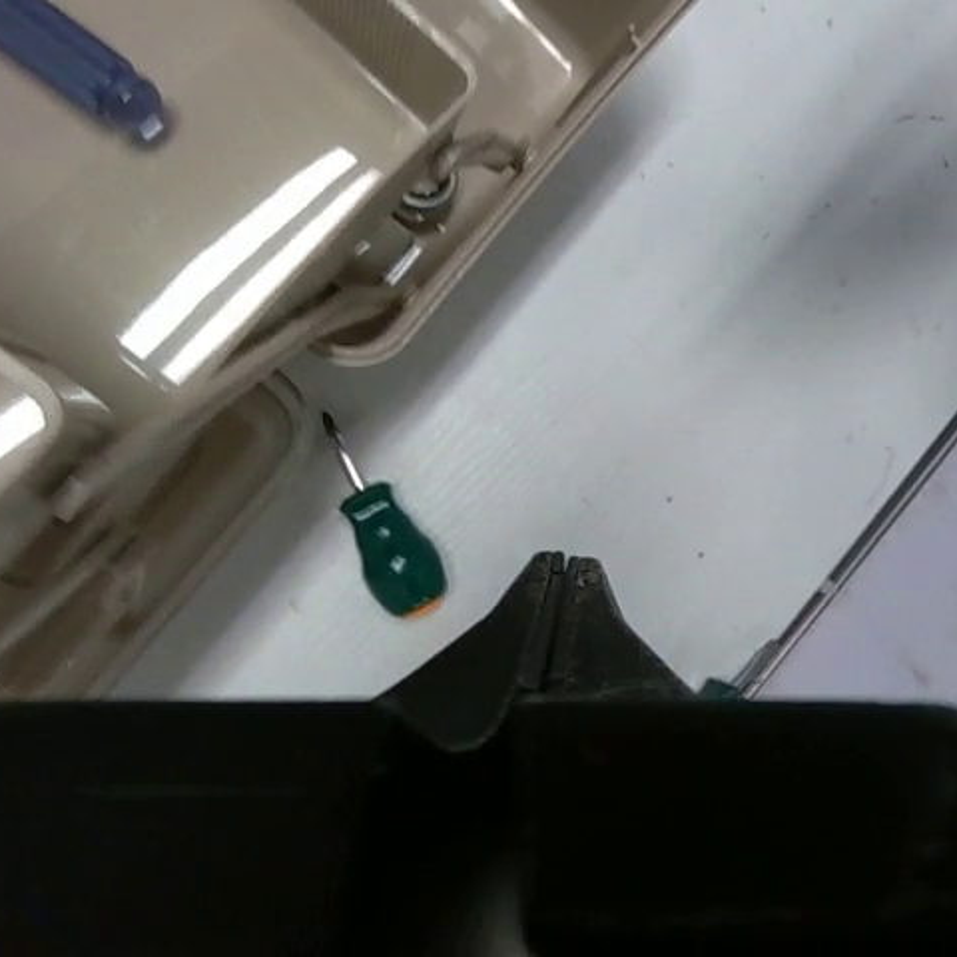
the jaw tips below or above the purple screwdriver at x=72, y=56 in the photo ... below
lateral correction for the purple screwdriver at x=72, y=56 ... left 130 mm
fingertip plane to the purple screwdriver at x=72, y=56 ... 130 mm
